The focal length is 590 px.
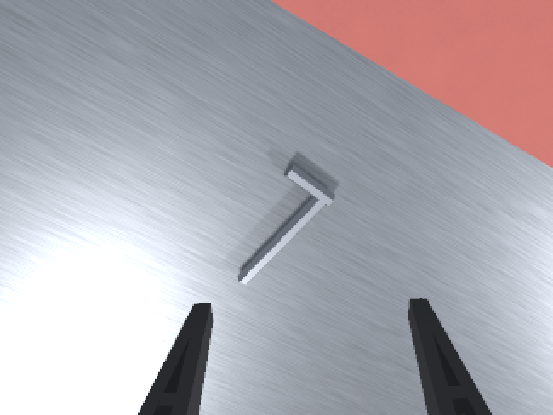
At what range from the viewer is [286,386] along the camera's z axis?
0.996ft

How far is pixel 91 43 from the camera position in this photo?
0.211m

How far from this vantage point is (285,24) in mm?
209

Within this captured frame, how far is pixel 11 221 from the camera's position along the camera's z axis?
24.9 centimetres

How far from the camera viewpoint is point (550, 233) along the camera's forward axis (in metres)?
0.258

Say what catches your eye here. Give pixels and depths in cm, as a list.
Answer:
- hex key (293, 225): 24.7 cm

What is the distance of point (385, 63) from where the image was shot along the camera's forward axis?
0.216 metres

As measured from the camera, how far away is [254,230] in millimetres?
254
